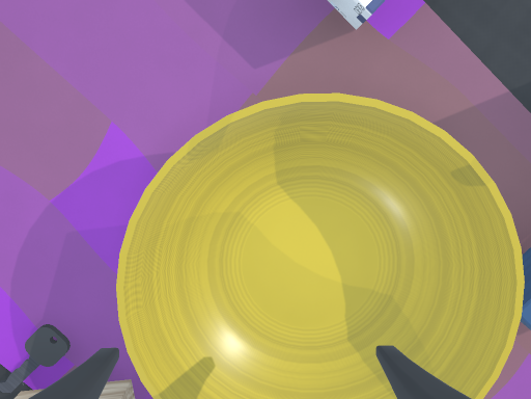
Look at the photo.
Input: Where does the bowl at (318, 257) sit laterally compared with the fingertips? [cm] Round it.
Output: 4 cm right
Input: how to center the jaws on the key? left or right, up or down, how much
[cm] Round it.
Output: 11 cm left; 4 cm down
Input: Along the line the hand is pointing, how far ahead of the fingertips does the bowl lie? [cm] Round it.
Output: around 7 cm
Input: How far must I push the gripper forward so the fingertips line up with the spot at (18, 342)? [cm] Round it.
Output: around 8 cm
